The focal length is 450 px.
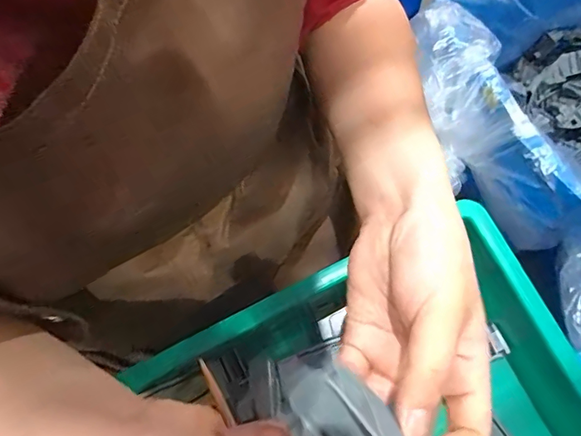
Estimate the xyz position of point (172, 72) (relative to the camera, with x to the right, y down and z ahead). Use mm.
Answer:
(-47, -62, 194)

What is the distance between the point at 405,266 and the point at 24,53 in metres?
0.183

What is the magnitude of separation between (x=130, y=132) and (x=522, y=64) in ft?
3.329

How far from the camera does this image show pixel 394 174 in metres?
0.247

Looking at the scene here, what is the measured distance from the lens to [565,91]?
88.3 centimetres

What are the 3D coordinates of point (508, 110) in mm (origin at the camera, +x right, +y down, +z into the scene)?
(319, -156, 597)

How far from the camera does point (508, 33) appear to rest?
74.1 centimetres

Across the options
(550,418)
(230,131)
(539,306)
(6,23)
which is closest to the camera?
(6,23)

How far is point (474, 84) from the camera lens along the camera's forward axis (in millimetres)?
632

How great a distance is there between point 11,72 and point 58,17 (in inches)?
1.11

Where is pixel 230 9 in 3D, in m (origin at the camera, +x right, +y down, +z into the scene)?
(-0.025, -0.096, 0.206)

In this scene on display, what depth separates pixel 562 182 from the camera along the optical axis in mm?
556

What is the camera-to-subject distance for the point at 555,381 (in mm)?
303

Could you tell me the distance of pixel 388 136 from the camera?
10.20 inches

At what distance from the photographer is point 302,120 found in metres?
0.377

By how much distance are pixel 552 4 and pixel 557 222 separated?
0.406 metres

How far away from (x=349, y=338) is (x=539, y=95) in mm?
900

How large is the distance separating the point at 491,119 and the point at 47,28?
605 mm

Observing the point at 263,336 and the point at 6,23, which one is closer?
the point at 6,23

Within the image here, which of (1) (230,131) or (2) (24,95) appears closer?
(2) (24,95)

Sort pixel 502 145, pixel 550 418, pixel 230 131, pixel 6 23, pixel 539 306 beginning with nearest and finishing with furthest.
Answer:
pixel 6 23, pixel 230 131, pixel 539 306, pixel 550 418, pixel 502 145

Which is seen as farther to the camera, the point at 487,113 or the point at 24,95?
the point at 487,113

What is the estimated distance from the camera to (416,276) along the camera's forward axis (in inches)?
8.07
